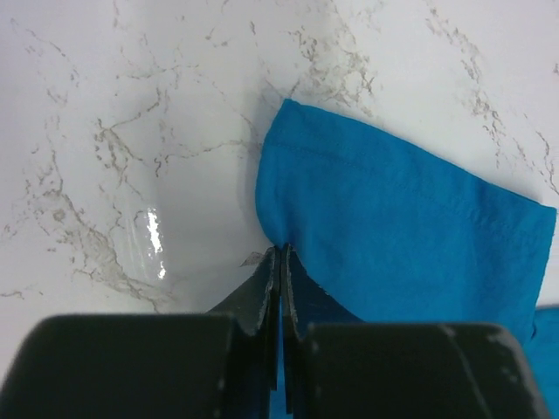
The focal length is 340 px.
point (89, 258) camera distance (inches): 5
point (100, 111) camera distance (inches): 5
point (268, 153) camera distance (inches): 6
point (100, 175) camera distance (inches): 5
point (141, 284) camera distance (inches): 6
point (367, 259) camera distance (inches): 6
